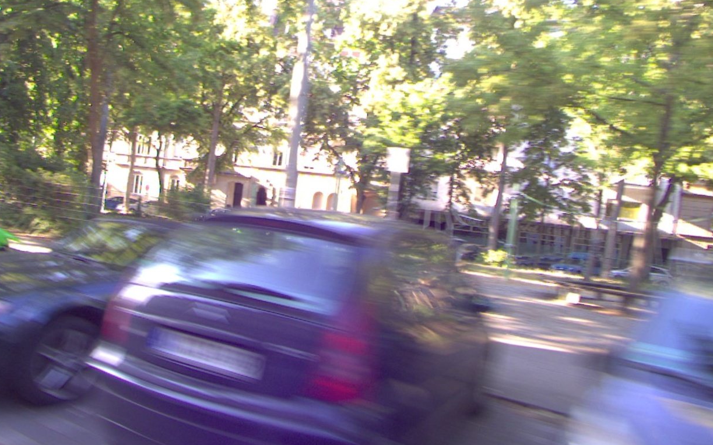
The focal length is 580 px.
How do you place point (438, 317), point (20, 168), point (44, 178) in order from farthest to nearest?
point (20, 168) → point (44, 178) → point (438, 317)

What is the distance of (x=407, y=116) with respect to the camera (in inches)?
992

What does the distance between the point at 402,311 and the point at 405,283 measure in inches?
5.6

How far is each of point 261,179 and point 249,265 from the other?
1916 inches

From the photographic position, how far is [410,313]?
2978 mm

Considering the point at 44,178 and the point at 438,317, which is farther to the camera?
the point at 44,178

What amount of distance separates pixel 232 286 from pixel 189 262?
0.38 m

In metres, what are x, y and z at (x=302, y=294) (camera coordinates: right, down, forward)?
(-0.27, 0.34, 2.84)

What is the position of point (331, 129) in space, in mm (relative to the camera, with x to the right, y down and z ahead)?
(-1644, -5625, 36105)

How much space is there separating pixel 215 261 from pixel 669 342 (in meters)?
2.25

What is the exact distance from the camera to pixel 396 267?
295 cm

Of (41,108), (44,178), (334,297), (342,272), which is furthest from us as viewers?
(41,108)

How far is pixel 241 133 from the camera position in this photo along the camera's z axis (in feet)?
145

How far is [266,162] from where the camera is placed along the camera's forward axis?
2001 inches

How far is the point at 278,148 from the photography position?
50759 mm

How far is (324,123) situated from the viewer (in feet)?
106

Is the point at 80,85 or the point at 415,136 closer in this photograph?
the point at 415,136

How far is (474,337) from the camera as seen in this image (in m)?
4.05

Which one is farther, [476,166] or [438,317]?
[476,166]

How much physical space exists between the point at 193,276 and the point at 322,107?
3017cm

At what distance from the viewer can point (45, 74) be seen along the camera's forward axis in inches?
811

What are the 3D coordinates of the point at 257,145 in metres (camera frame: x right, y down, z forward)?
(-7.98, -5.97, 45.74)

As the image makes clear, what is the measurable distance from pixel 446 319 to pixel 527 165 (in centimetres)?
3614
